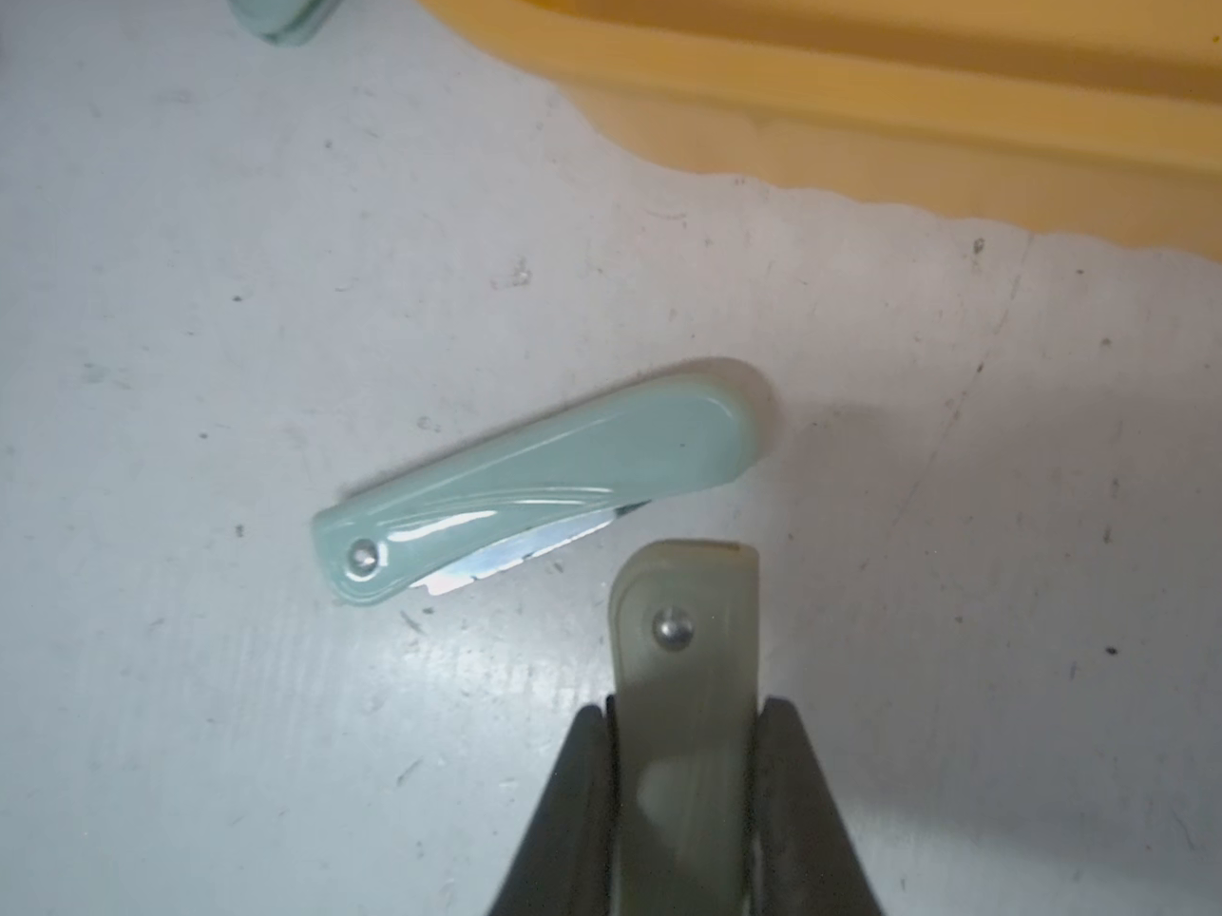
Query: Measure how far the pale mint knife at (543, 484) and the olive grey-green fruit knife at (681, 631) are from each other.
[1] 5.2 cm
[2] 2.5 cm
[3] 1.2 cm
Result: 1
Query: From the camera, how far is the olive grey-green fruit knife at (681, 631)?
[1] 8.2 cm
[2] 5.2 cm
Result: 1
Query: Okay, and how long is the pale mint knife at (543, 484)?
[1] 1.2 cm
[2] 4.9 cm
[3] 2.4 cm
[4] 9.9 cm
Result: 4
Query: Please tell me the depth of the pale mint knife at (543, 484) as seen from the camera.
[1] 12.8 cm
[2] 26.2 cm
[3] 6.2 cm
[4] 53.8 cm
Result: 1
